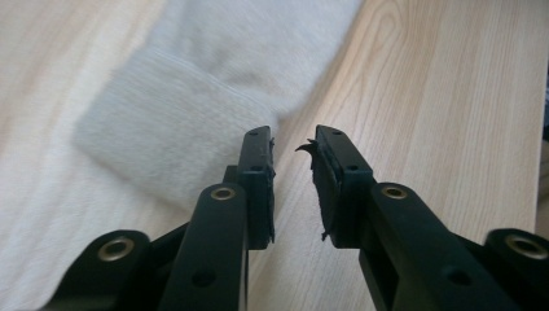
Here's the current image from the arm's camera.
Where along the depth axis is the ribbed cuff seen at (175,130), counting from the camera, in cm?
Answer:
11.4 centimeters.
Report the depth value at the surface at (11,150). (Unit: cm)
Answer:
11.7 centimeters.
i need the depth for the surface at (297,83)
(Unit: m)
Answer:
0.128 meters.
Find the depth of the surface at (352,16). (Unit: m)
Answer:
0.156 meters.
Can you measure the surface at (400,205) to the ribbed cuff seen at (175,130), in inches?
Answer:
3.4 inches.
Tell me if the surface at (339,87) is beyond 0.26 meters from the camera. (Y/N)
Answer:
N.
